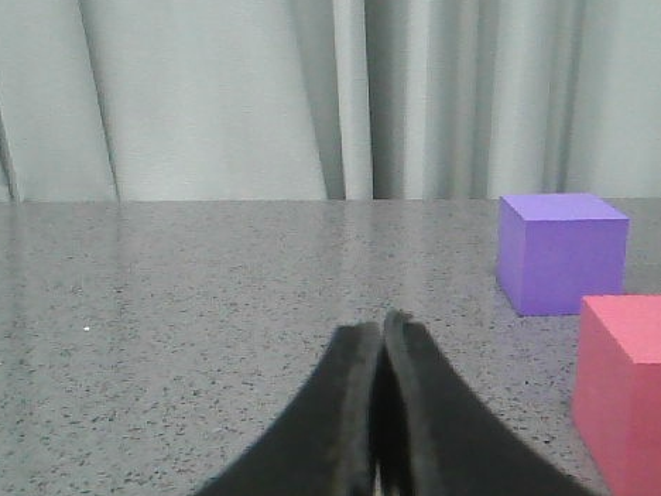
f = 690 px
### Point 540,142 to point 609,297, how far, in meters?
0.394

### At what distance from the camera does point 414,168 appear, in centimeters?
65.9

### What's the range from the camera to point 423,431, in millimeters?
78

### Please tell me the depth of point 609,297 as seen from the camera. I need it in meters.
0.284

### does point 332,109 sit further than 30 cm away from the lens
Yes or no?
yes

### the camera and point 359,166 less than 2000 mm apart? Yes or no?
yes

